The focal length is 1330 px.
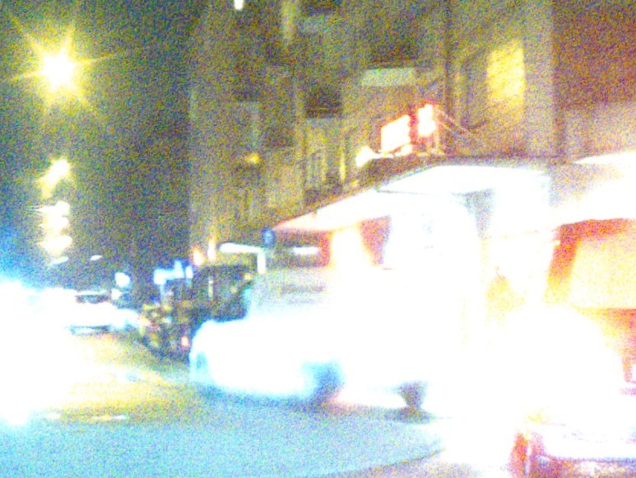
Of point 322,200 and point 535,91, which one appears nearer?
point 535,91

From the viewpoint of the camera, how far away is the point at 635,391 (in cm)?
907

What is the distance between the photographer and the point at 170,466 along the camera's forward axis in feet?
35.4

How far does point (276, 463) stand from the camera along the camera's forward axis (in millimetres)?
11039

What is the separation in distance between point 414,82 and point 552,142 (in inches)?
371

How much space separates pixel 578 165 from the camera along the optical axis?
23.1 m

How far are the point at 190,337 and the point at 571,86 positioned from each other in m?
14.2

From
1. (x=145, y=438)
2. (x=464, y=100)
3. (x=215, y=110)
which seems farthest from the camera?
(x=215, y=110)

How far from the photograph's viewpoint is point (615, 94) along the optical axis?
23572mm

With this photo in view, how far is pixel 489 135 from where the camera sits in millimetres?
25188

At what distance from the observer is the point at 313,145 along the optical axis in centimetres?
4276

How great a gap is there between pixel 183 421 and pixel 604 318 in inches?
243

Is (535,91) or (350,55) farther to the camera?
(350,55)

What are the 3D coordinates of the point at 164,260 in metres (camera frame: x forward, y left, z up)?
(60.31, 7.02, -0.90)

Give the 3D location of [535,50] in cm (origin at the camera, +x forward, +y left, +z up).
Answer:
(2330, -370, 306)

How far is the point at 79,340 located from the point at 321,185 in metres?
26.6

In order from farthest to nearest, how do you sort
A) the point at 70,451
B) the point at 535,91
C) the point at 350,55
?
the point at 350,55 > the point at 535,91 > the point at 70,451

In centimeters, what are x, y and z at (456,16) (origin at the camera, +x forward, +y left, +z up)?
(2710, -275, 425)

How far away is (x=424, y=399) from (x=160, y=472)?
7.30 metres

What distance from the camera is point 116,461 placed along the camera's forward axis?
11.1 m

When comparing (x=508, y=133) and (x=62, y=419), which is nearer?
(x=62, y=419)

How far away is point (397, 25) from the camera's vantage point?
32.5m

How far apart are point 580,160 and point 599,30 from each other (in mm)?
2242
